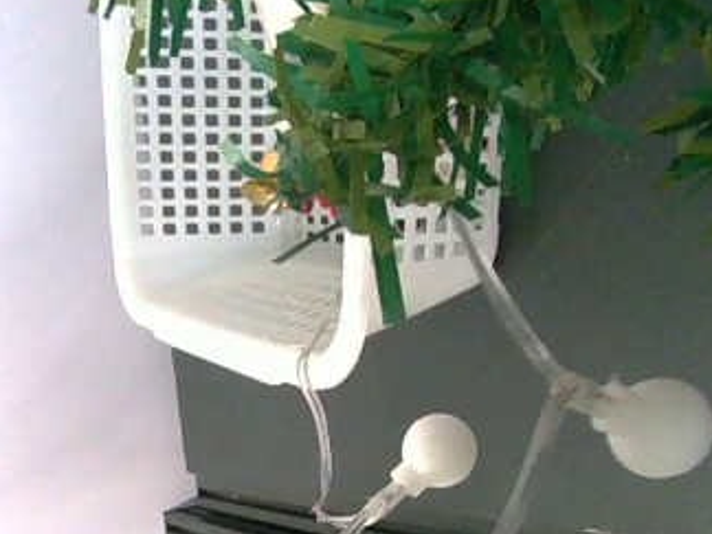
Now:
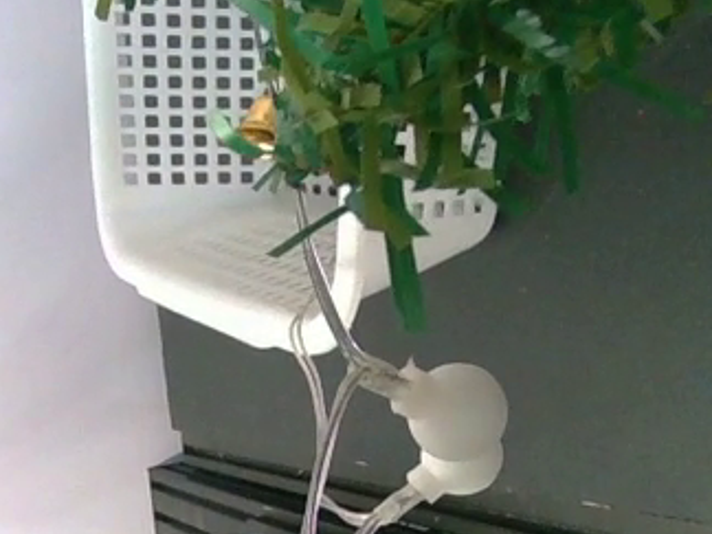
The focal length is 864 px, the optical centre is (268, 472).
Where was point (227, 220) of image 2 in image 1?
[239, 267]
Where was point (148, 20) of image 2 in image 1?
[163, 82]
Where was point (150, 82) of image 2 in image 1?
[165, 139]
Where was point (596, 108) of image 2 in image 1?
[586, 155]
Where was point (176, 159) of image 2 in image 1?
[191, 210]
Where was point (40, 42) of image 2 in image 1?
[60, 105]
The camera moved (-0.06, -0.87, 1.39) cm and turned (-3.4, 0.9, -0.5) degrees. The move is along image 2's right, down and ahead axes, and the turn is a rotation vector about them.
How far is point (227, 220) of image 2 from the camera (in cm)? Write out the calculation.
In image 1: (239, 267)
Lens distortion: small
Corrected for the turn = (239, 267) rotated by (3.4, -0.9, 0.5) degrees = (227, 212)
Parallax in y = 212 - 220 = -8 px, too small to triangulate
Estimated depth ≈ 50.7 cm
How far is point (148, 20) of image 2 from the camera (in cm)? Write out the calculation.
In image 1: (163, 82)
Lens distortion: small
Corrected for the turn = (163, 82) rotated by (3.4, -0.9, 0.5) degrees = (150, 17)
Parallax in y = 17 - 20 = -3 px, too small to triangulate
Estimated depth ≈ 47.1 cm
